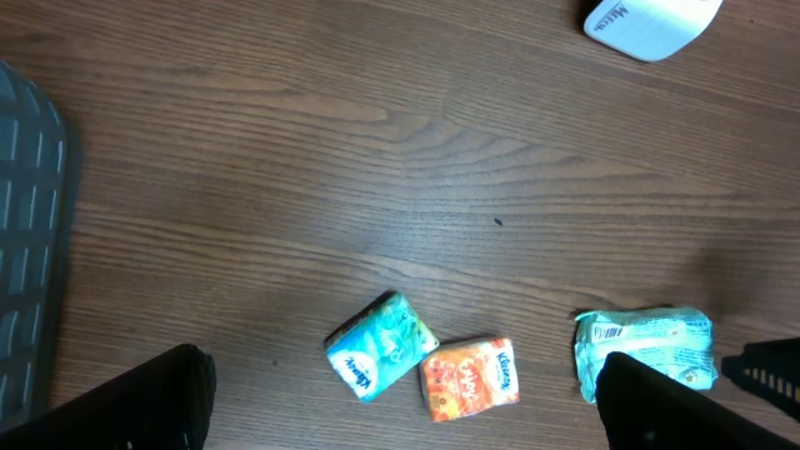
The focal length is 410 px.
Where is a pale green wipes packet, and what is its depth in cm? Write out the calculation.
Position in the image: (663, 335)
Opposite edges: (575, 358), (712, 343)
Apparent size = √((712 - 575)² + (358 - 343)²) = 138 px
True size ≈ 11.9 cm
Depth = focal length × true size / apparent size = 410 × 11.9 / 138 = 35.4 cm
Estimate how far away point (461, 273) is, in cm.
34.9
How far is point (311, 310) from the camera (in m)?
0.327
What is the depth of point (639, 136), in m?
0.384
